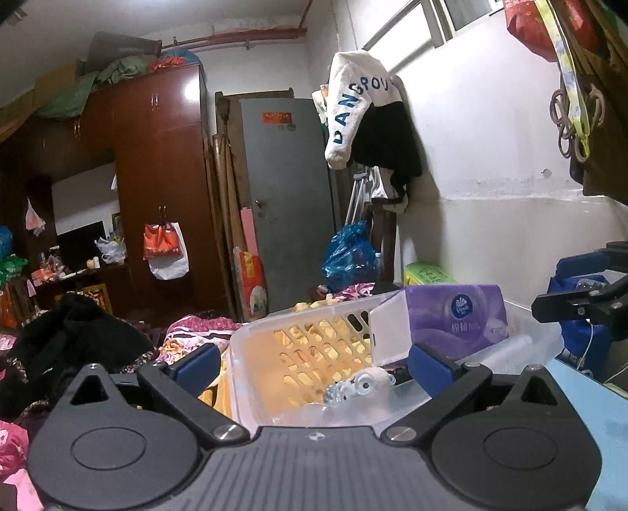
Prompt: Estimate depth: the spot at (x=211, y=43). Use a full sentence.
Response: The spot at (x=211, y=43) lies at roughly 210.9 cm from the camera.

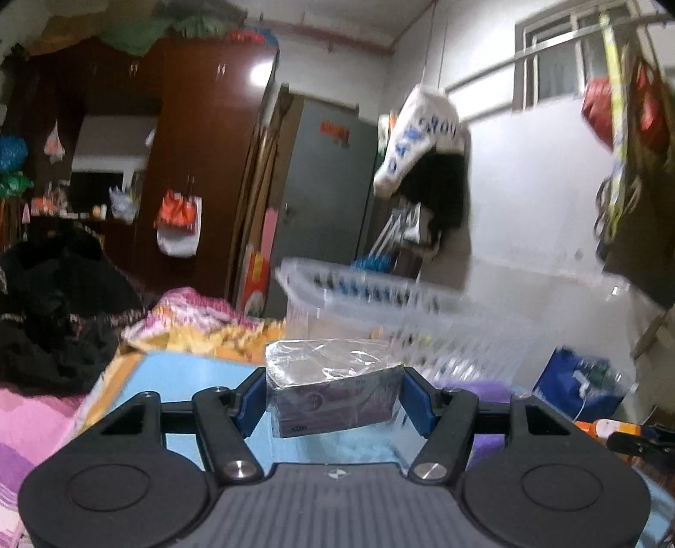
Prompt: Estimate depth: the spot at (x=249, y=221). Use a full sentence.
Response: The spot at (x=249, y=221) lies at roughly 257.9 cm from the camera.

